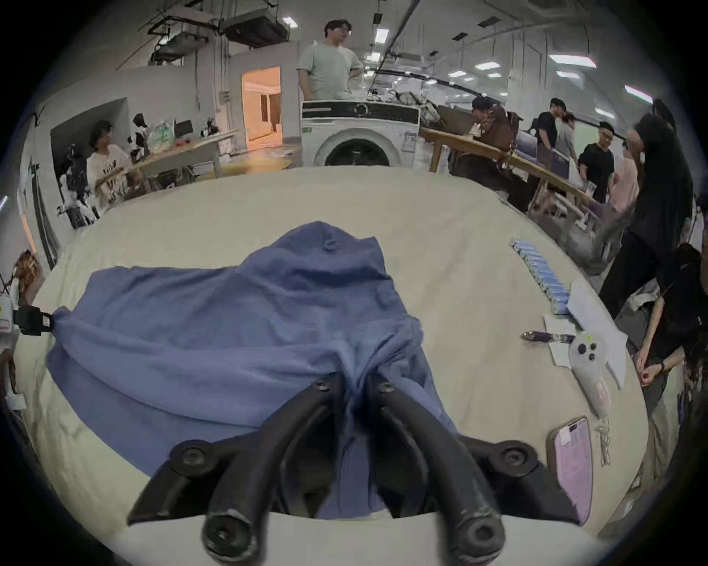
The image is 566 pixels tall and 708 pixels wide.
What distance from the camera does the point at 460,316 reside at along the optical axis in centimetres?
22.5

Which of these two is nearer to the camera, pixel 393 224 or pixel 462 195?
pixel 393 224

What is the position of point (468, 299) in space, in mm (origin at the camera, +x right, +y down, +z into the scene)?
(147, 21, 245)

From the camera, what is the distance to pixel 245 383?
124 mm

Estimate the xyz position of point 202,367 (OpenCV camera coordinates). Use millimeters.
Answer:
(-116, 65, 126)

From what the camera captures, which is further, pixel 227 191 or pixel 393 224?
pixel 227 191

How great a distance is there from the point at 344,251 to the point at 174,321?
0.740 ft

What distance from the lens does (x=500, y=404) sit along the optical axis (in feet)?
0.49

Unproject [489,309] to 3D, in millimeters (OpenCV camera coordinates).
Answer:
(176, 34, 234)

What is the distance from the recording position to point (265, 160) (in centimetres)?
148.4

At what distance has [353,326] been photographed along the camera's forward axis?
0.20m

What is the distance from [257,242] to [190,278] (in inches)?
4.85

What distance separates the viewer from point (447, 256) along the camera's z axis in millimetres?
308

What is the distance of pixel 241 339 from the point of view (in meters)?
0.18

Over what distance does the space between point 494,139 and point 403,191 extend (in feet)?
2.80

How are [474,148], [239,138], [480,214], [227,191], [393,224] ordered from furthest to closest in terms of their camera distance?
[239,138]
[474,148]
[227,191]
[480,214]
[393,224]

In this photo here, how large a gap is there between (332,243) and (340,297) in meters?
0.08

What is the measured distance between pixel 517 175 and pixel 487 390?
191.4 cm

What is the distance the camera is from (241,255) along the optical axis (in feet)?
0.94

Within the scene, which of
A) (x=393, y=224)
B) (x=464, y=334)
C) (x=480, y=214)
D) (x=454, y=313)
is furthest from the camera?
(x=480, y=214)

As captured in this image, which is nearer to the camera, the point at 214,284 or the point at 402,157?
the point at 214,284

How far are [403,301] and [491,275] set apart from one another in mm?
168

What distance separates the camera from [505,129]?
0.71 meters
